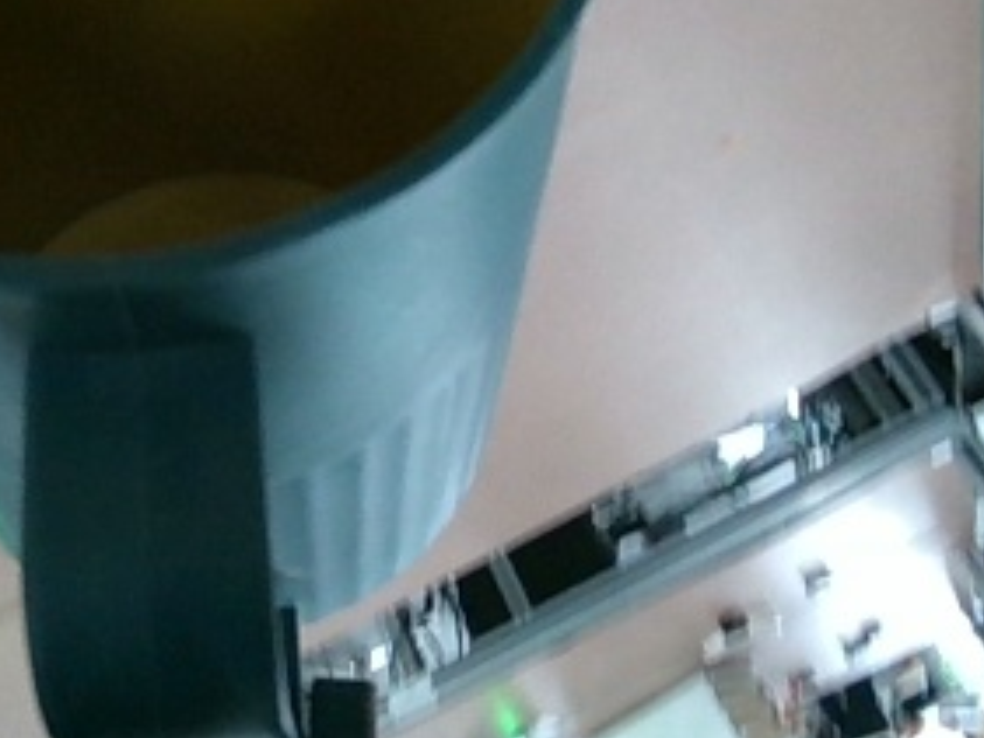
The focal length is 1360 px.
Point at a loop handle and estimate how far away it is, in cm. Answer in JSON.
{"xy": [152, 536], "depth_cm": 9.9}
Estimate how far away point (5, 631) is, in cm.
121.6
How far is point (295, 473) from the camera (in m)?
0.124
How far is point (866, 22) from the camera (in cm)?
89.5
